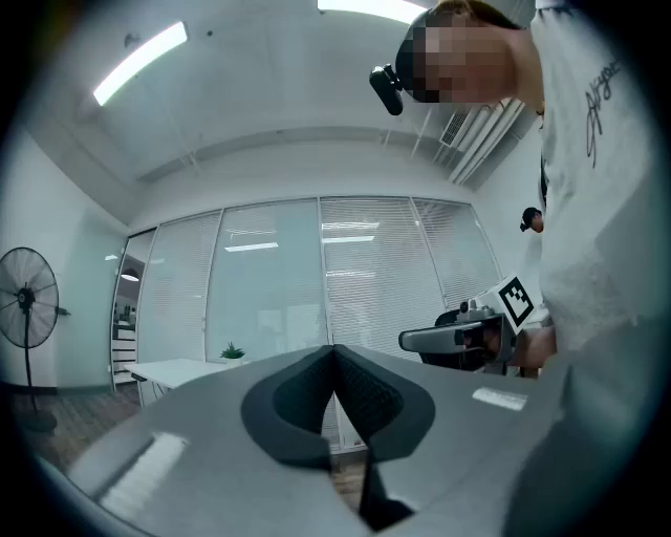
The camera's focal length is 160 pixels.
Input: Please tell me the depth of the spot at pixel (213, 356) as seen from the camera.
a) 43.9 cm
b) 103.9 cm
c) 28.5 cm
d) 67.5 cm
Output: b
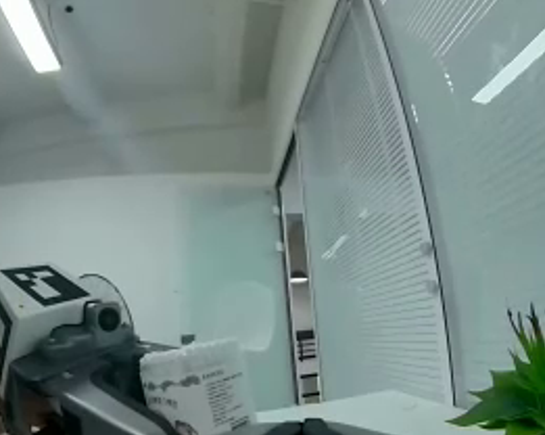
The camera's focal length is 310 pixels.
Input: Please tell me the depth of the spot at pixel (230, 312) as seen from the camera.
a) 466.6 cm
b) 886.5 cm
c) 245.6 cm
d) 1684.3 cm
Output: c
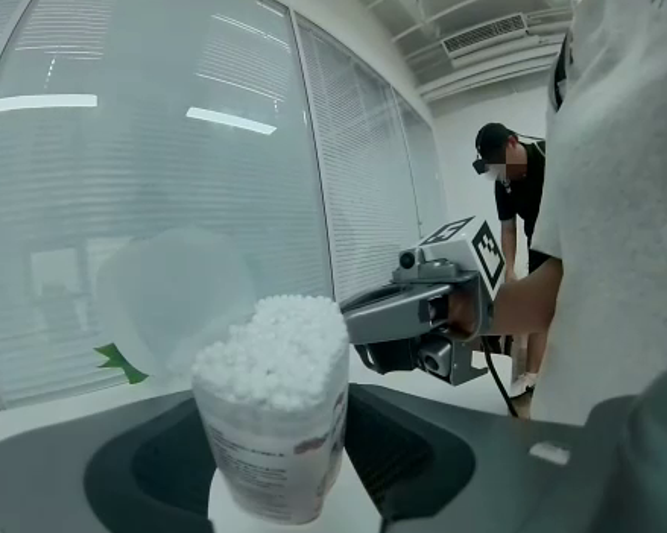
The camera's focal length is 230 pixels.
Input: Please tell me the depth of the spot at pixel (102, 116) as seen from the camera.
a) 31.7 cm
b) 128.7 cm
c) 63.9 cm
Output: a
